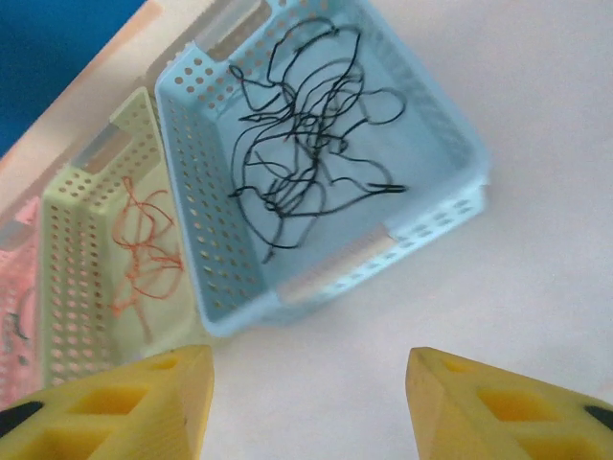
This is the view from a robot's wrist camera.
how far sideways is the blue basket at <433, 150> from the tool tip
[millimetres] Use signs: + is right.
+96
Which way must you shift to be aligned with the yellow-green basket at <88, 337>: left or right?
left
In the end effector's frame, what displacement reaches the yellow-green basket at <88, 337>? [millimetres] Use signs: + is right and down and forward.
[-241, +217, +241]
